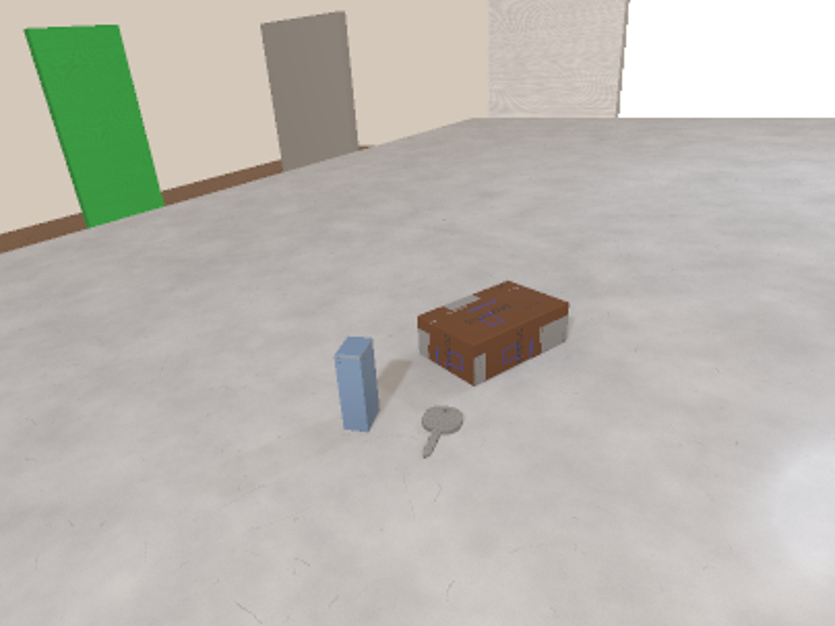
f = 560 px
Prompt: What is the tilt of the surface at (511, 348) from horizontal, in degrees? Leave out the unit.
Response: 90

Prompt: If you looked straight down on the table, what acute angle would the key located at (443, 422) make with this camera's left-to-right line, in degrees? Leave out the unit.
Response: 71

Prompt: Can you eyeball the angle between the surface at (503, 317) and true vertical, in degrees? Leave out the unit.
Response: 89

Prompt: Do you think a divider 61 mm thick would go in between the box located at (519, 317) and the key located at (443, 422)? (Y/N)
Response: N

